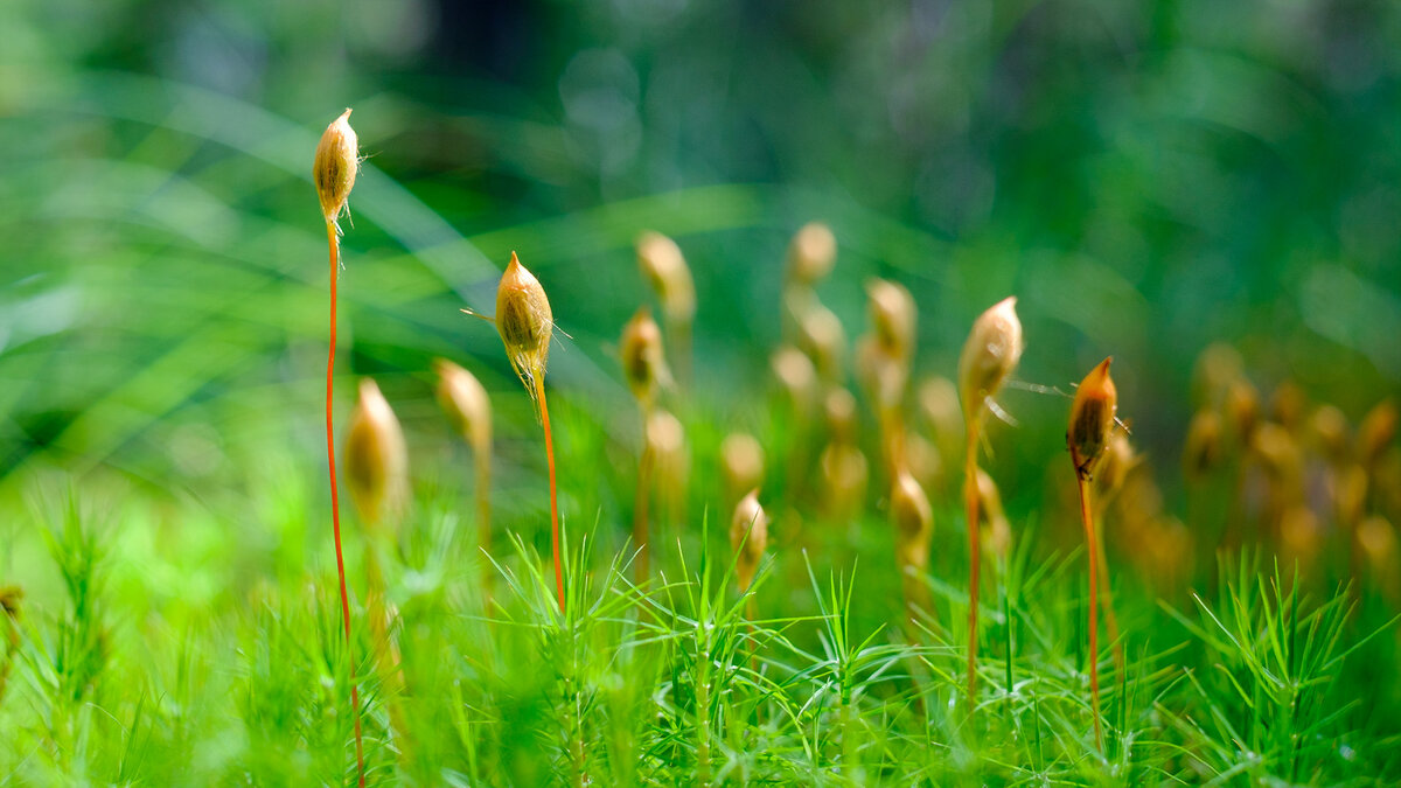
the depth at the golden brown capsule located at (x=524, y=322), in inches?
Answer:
3.8in
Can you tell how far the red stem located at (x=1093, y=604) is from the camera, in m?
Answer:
0.100m
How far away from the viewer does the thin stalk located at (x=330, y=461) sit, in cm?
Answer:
9.8cm
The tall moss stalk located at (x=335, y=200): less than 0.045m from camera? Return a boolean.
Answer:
false
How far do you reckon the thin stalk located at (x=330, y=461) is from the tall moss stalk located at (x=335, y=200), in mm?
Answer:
19mm
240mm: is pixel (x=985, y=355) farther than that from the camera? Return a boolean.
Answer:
false
